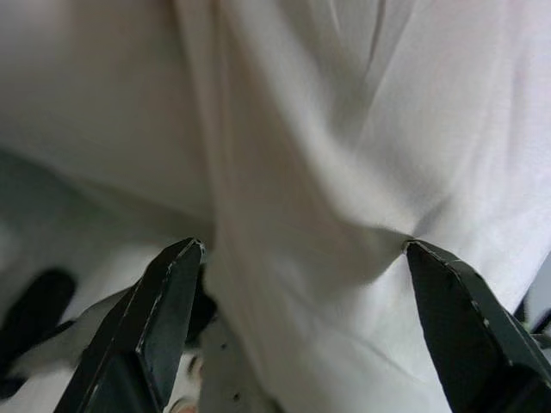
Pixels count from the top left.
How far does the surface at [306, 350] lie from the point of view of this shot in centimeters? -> About 13.7 centimeters.
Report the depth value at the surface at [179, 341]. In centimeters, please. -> About 8.8 centimeters.
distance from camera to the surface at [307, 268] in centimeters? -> About 11.4 centimeters.
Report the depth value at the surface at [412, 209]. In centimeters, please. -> About 10.3 centimeters.
